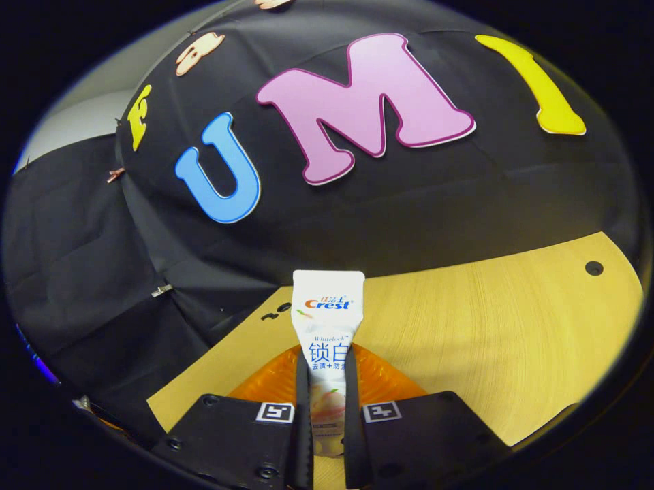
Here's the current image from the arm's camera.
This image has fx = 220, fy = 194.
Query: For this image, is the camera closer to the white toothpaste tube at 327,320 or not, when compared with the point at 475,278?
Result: Yep.
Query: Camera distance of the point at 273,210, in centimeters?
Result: 54.7 cm.
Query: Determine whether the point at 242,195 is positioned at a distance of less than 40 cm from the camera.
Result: Nope.
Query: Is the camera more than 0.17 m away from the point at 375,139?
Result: Yep.
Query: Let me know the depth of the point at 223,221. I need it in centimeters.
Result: 61.6 cm.
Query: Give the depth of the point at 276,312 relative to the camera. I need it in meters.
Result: 0.636 m.
